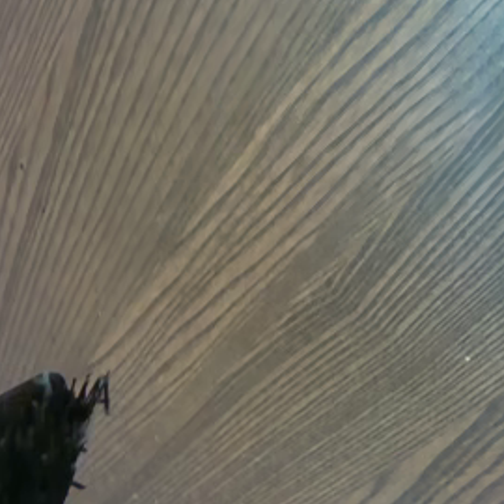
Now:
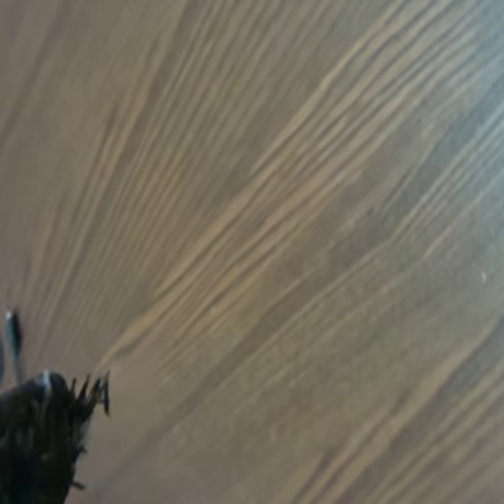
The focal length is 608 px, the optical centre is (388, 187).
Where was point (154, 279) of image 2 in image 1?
[88, 343]
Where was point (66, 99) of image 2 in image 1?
out of view
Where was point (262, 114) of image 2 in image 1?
[190, 167]
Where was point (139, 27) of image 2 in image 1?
[28, 58]
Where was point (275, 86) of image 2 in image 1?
[202, 134]
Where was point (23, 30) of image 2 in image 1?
out of view
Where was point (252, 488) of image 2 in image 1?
out of view
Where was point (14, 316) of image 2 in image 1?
out of view
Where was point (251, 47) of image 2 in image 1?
[167, 87]
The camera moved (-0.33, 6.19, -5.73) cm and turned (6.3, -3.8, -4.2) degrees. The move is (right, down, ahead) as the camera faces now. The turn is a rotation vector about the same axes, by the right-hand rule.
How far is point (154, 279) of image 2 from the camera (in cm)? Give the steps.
Same point in image 1: (88, 343)
Lens distortion: small
With the camera's turn undone = (88, 343) rotated by (-6.3, 3.8, 4.2) degrees = (115, 389)
Disparity in y = 389 − 279 = 110 px
Pixels from centre = 389 − 187 = 202 px
Depth = (focal length × move down − pixels from centre × move ahead) / disparity = (608 × 6.19 − 202 × (-5.73)) / 110 = (3763.52 − (-1157.46)) / 110 = 4920.98 / 110 = 44.7 cm
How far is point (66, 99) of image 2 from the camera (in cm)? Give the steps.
Same point in image 1: out of view, so can't triangulate
Estimated depth ≈ 47.0 cm
